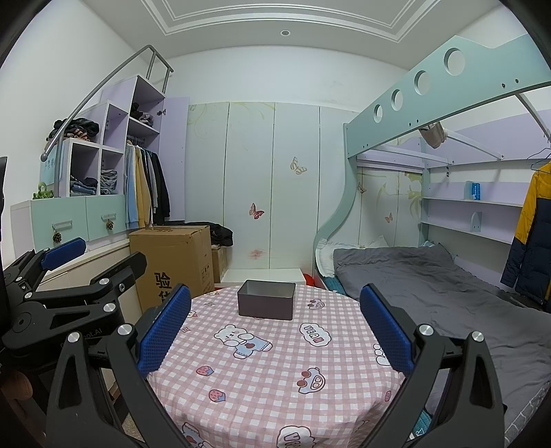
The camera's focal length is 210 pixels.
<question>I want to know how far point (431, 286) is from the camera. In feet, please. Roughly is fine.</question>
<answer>3 ft</answer>
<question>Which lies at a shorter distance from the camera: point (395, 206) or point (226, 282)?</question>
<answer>point (226, 282)</answer>
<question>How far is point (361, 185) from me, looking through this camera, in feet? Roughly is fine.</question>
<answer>6 ft</answer>
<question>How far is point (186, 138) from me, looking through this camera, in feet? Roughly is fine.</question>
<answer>5 ft</answer>
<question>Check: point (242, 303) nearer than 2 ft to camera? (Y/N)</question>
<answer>Y</answer>
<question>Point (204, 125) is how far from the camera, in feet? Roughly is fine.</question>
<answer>5 ft</answer>
